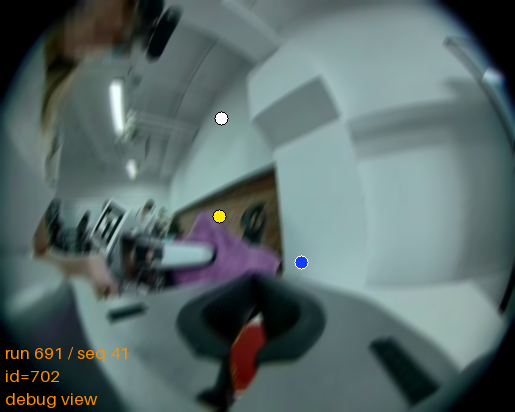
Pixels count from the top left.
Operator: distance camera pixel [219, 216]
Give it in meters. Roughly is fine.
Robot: 1.5
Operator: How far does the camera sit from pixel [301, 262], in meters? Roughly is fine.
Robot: 0.6
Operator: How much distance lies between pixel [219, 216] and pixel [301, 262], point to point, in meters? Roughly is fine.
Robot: 1.2
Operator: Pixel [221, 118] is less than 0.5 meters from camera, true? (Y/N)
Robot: N
